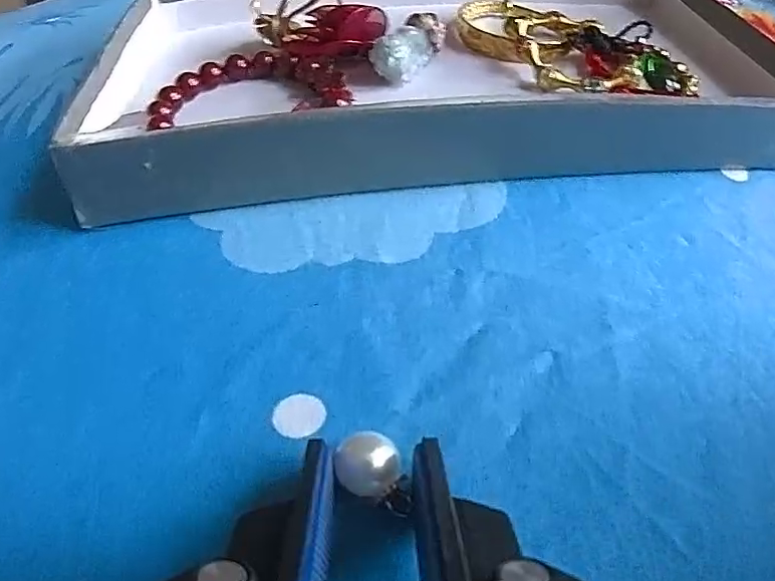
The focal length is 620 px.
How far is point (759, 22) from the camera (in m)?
0.325
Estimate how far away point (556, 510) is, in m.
0.124
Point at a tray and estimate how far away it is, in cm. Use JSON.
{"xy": [468, 121], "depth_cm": 17.7}
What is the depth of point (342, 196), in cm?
19.6
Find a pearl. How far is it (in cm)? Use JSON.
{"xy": [367, 466], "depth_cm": 12.1}
